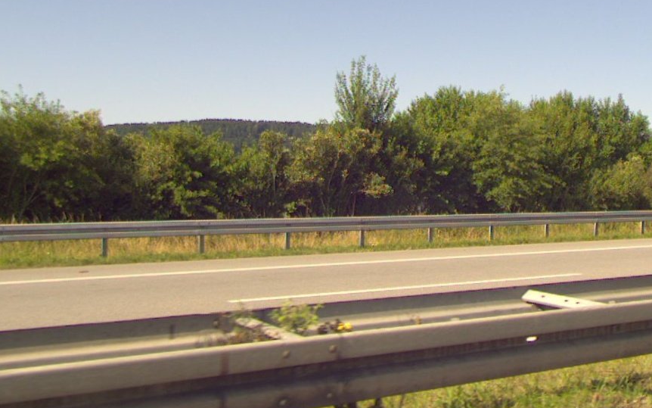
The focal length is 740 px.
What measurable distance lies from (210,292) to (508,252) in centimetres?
750

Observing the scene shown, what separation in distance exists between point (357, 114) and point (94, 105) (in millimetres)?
9799

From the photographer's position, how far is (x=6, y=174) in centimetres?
2302

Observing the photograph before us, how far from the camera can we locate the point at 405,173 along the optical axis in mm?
29423

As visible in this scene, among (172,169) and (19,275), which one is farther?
(172,169)

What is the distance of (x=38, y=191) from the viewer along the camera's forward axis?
958 inches

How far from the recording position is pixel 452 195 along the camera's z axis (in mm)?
33288

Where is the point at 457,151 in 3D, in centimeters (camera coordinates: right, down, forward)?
(567, -220, 3179)

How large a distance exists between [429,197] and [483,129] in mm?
4453

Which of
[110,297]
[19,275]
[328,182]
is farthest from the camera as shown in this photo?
[328,182]

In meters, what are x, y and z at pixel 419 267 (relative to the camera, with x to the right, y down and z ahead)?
(1.57, 1.02, 12.52)

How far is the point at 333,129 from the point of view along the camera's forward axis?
29.1 metres

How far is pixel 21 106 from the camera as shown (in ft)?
76.0

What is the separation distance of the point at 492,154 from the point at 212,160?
482 inches

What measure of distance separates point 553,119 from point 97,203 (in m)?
22.4

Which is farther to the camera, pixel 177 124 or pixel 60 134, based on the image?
pixel 177 124

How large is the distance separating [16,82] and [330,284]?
1662 cm

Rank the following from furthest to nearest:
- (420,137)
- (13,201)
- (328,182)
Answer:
(420,137) → (328,182) → (13,201)

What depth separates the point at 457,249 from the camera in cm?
1594

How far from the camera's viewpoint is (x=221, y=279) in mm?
11052

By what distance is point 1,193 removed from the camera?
2330 centimetres

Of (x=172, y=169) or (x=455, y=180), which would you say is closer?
(x=172, y=169)

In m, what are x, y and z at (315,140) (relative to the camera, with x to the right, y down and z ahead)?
(-0.37, -2.25, 27.11)
